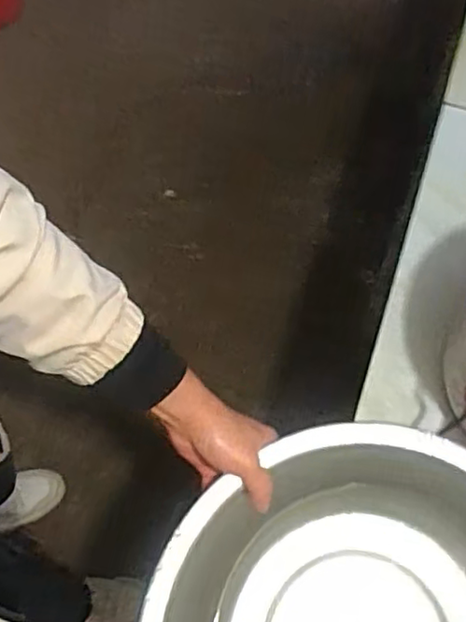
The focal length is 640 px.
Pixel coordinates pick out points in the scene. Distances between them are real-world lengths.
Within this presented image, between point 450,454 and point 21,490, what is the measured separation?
969mm

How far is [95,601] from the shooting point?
1.205 m

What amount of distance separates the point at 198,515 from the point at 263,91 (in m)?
1.385

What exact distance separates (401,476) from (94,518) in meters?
0.854

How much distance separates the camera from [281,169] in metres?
1.662

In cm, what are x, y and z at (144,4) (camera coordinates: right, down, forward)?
(-23.8, -85.7, 187.2)

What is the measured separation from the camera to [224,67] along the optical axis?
176.3 cm

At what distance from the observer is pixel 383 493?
2.038ft

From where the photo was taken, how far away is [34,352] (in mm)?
477

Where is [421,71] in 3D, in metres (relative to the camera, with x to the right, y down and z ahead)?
(0.448, -0.554, 1.482)

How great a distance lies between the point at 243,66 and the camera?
1.744 m

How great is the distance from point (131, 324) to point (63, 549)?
2.981 feet

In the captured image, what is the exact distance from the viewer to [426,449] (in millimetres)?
584

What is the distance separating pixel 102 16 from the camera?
186.5 centimetres

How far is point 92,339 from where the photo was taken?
484mm

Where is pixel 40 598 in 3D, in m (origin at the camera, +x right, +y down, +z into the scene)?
(-0.351, 0.537, 1.202)

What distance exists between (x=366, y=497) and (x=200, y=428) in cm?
19.9
